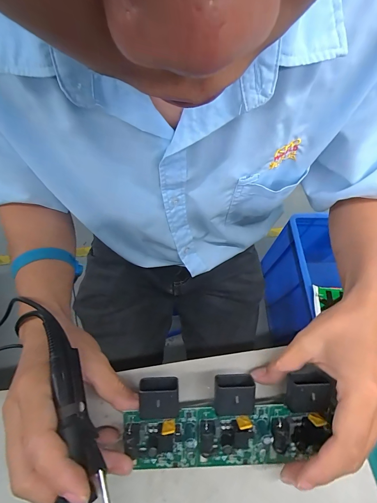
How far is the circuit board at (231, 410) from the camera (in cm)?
21.9
